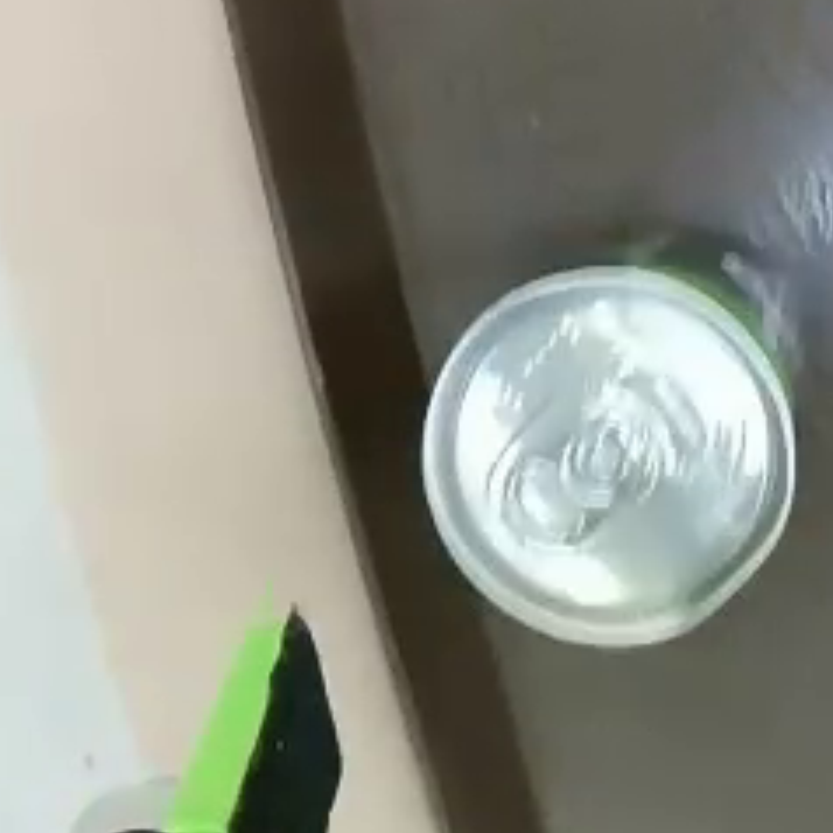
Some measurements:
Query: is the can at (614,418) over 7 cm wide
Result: no
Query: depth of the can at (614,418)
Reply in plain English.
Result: In this image, the depth of the can at (614,418) is roughly 175 mm.
